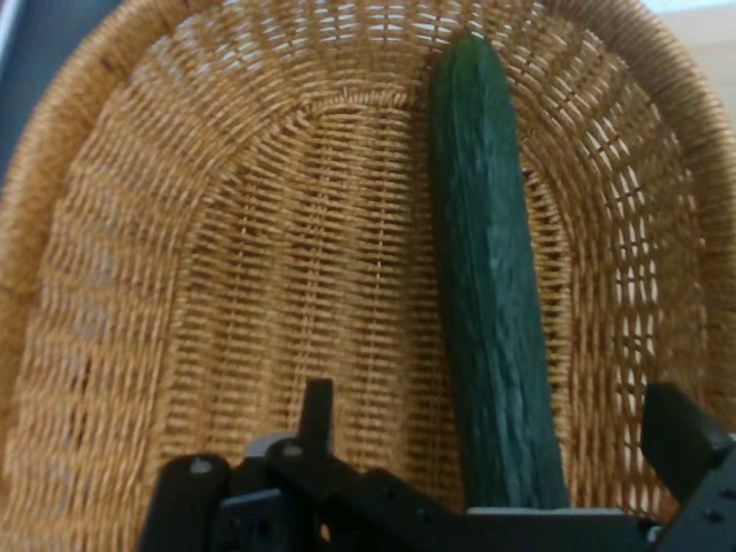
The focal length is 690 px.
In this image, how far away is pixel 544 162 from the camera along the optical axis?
0.307 m

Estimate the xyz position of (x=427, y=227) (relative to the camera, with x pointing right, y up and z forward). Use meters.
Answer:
(0.026, 0.021, 0.307)

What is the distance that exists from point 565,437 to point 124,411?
0.176 m

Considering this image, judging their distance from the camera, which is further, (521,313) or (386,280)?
(386,280)

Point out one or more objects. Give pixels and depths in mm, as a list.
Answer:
- cucumber (490,288): 255 mm
- basket (230,288): 303 mm

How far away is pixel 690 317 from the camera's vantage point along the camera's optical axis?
25.1 cm

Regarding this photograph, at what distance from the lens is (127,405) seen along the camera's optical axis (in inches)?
11.03

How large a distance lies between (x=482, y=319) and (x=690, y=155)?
0.095 metres

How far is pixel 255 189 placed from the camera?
311 millimetres

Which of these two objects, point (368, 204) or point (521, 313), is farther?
point (368, 204)

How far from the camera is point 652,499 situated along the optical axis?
0.828 ft

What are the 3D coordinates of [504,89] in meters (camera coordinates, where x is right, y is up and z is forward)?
(0.055, 0.076, 0.286)

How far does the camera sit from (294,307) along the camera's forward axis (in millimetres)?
300

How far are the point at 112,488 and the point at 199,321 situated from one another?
7.3 centimetres

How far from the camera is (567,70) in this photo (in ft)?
0.954

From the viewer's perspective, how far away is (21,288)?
24.9 centimetres
